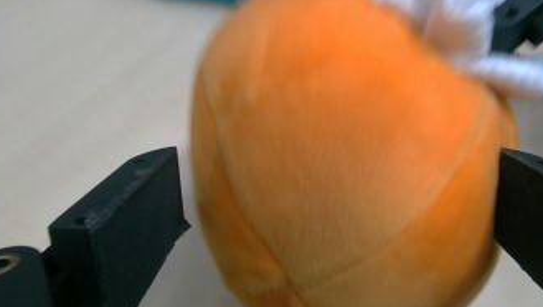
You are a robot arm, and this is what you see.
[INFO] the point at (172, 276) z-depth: 0.162 meters
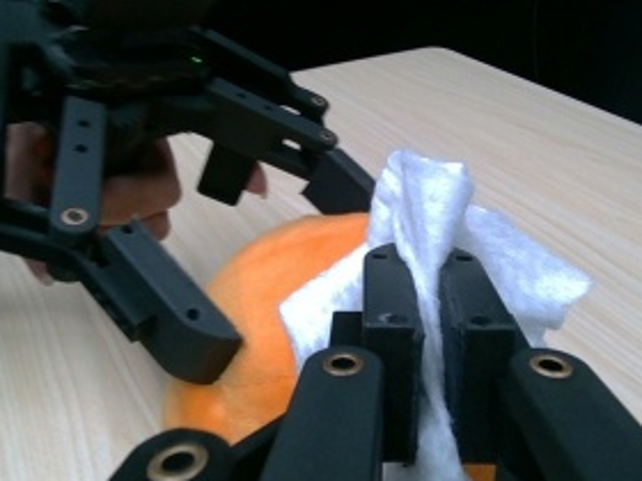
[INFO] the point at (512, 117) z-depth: 0.500 meters
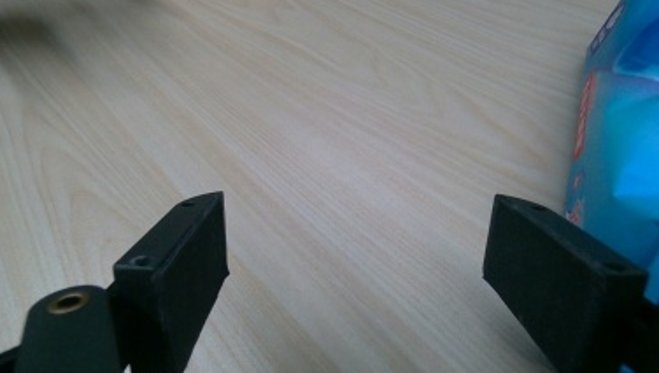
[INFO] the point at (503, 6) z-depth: 0.280 meters
